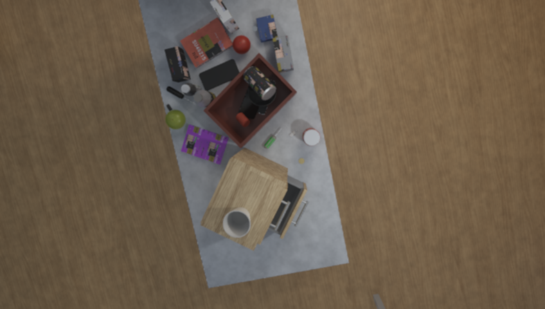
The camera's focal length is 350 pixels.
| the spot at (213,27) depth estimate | 1.39 metres |
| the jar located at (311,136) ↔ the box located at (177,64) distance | 0.59 metres |
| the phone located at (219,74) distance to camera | 1.42 metres |
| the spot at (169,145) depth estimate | 2.24 metres |
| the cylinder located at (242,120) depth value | 1.37 metres |
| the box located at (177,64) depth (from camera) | 1.36 metres |
